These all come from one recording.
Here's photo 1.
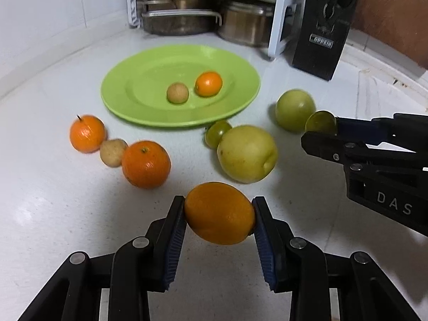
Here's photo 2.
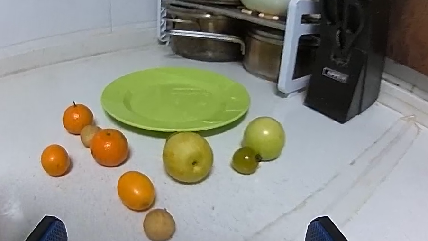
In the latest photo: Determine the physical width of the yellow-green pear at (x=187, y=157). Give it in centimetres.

I'd say 4.8cm.

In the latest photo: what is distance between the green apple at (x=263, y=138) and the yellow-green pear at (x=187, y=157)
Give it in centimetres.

roughly 9.4cm

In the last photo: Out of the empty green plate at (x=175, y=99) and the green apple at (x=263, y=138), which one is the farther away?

That's the empty green plate.

